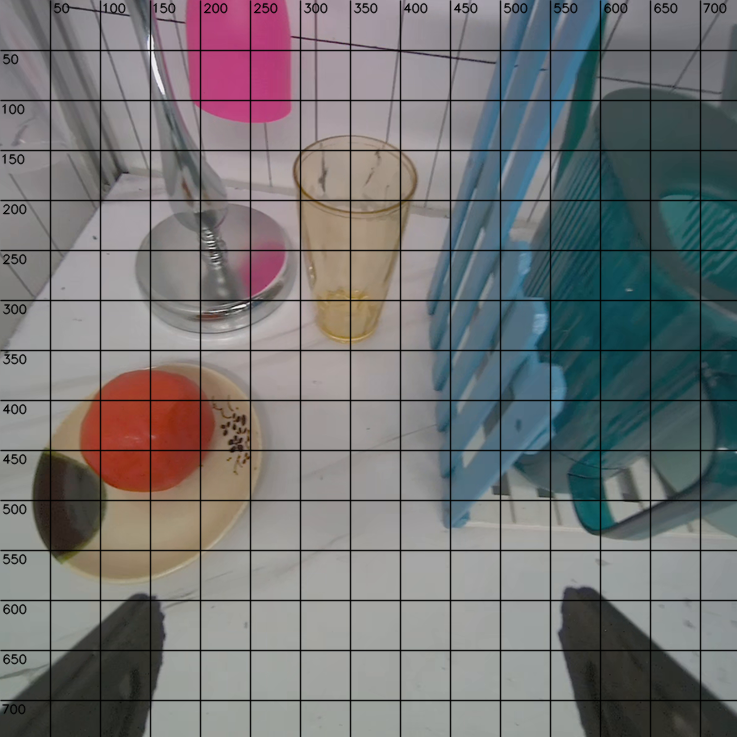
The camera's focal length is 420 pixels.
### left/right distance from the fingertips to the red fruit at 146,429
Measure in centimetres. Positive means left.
11.8

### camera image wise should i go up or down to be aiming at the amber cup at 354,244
up

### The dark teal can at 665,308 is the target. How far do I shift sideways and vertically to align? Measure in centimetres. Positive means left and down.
(-12.6, -3.5)

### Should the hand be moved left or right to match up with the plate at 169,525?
left

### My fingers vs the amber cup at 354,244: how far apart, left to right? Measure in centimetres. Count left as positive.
-0.8

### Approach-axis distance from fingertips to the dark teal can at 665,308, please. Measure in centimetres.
9.3

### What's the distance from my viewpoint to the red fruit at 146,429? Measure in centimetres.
25.0

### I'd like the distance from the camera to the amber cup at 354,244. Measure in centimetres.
27.3

